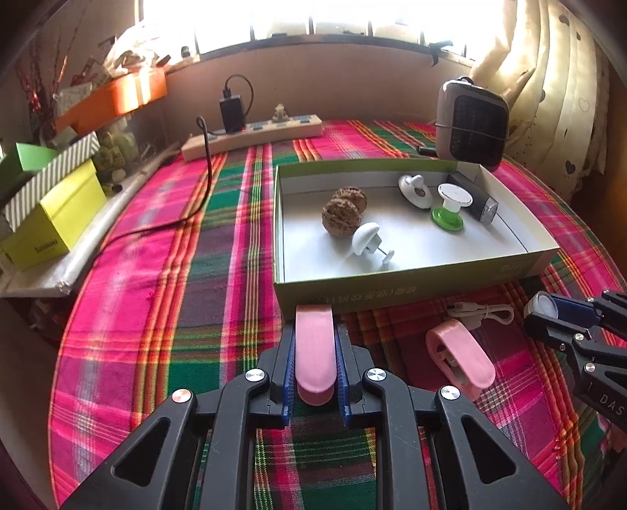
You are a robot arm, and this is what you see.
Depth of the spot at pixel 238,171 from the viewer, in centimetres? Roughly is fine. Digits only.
29
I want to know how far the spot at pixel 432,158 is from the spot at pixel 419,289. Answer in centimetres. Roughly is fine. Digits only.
27
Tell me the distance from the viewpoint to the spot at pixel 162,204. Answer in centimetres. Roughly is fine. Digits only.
25
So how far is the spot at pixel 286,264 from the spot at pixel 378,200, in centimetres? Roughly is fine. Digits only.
11
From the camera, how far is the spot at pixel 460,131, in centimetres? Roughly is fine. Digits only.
24
